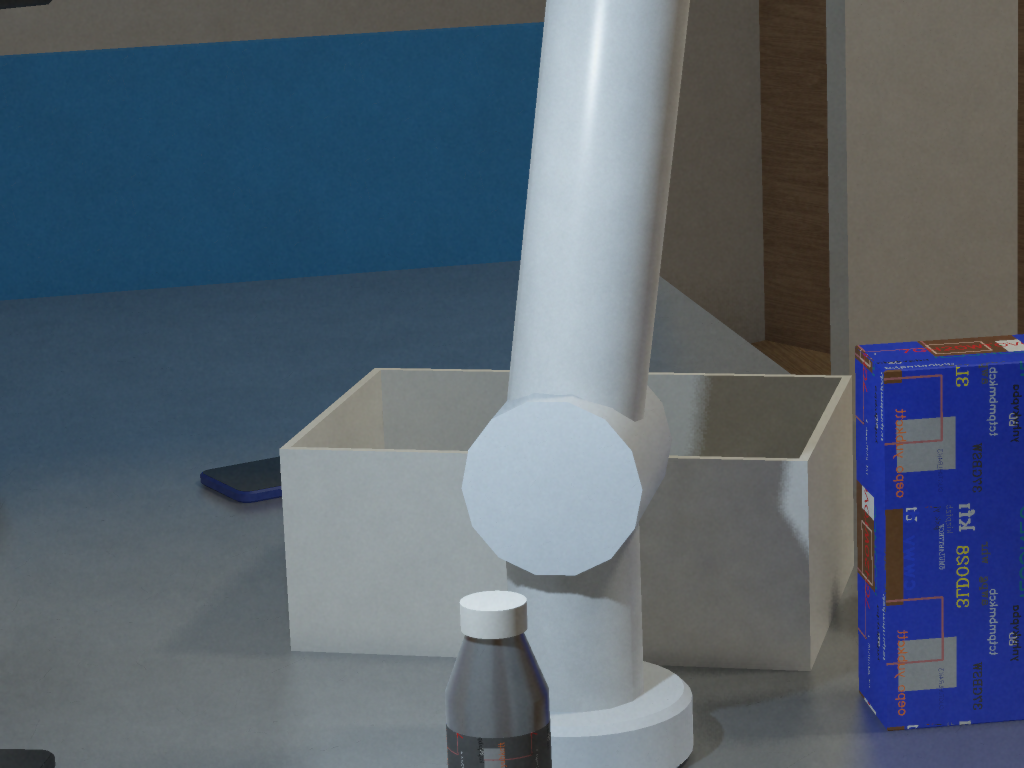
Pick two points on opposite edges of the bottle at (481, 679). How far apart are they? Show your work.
True size ≈ 4.3 cm
Edge pixels: (448, 681), (544, 678)
Size in the image = √((544 − 448)² + (681 − 678)²) = 96 px
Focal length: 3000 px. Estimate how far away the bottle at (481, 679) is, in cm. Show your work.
Distance from the camera = focal length × true size ÷ size in the image = 3000 × 4.3 ÷ 96 = 134.4 cm
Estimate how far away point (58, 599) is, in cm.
184.0
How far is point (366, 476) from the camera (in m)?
1.69
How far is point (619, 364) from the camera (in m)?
1.47
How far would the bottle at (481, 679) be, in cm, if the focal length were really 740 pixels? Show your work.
Distance from the camera = focal length × true size ÷ size in the image = 740 × 4.3 ÷ 96 = 33.1 cm
